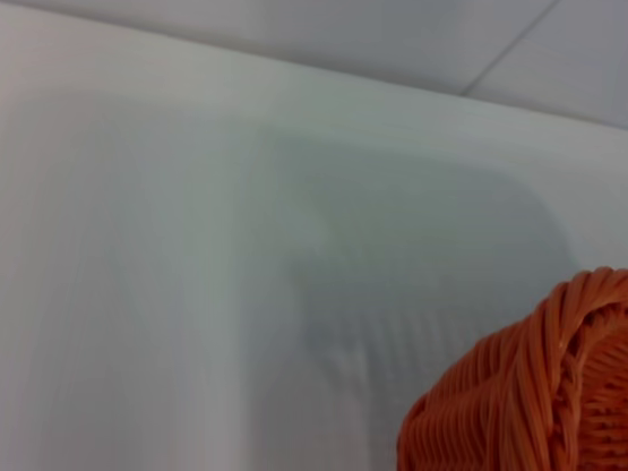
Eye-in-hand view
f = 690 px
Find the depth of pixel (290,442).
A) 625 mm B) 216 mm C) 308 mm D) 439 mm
C
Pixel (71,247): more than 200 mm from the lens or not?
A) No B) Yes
B
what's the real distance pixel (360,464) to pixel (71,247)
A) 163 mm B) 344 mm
A
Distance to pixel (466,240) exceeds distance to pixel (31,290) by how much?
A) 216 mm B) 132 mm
B
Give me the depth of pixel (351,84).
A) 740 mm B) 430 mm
B
